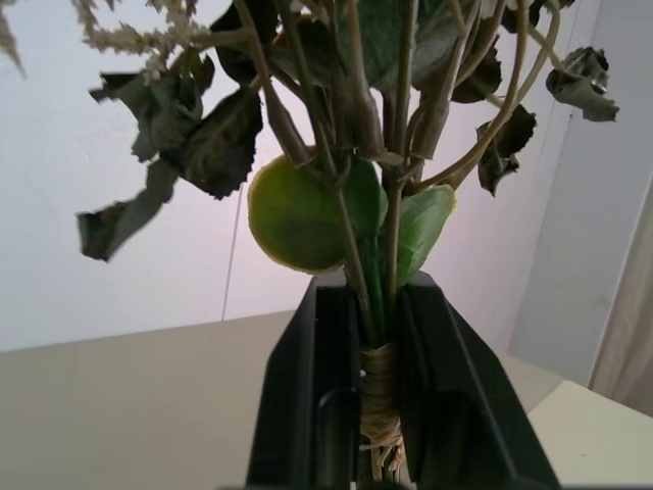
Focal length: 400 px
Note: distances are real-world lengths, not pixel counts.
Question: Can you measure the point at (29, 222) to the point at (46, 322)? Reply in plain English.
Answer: About 0.12 m apart.

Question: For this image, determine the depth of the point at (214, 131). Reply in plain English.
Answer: It's 0.08 m away.

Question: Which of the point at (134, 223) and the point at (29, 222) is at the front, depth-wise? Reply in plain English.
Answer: I'd say the point at (134, 223).

